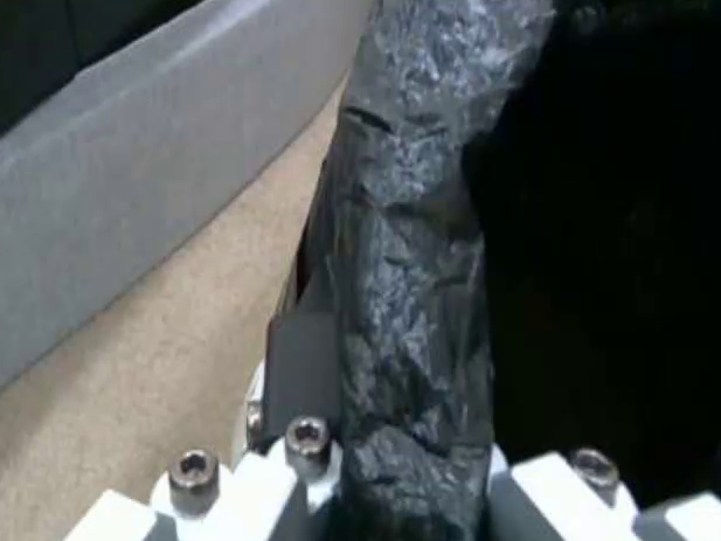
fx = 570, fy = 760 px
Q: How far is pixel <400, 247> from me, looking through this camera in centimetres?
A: About 10.2 cm.
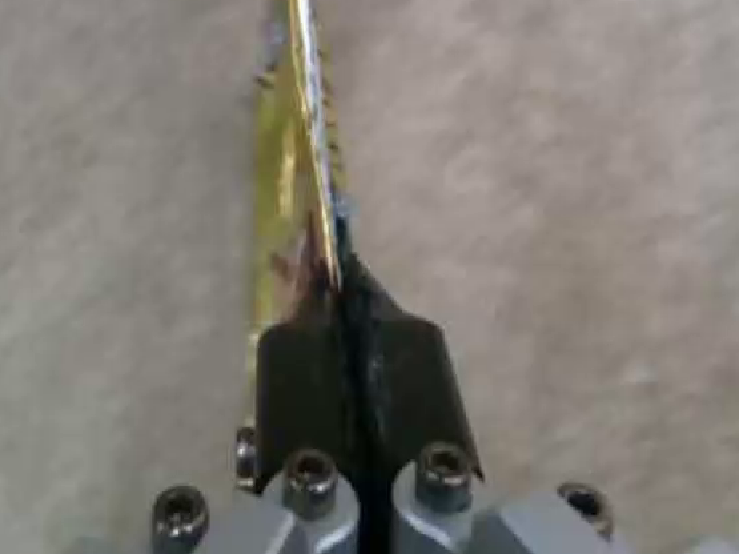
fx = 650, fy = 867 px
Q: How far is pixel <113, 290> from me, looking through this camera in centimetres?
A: About 19.1 cm.
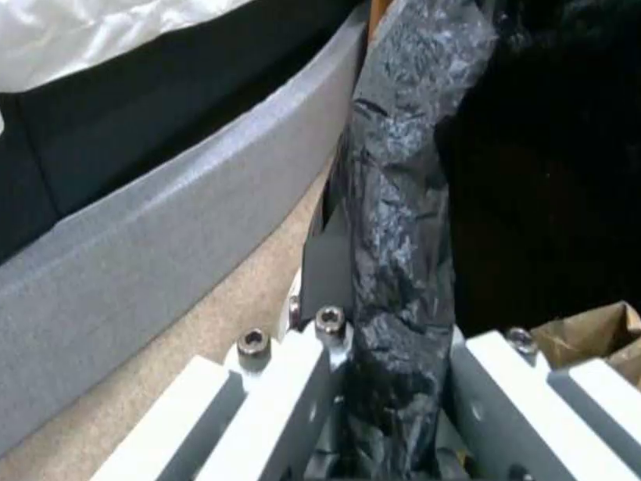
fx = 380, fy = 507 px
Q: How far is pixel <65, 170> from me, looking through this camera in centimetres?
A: About 43.2 cm.
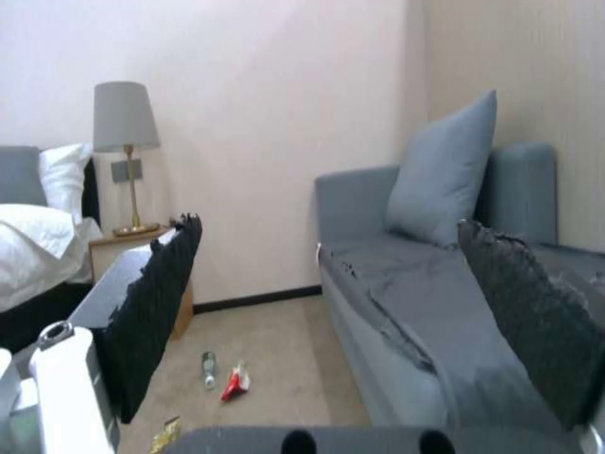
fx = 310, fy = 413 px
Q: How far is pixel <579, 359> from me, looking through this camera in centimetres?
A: About 7.1 cm.
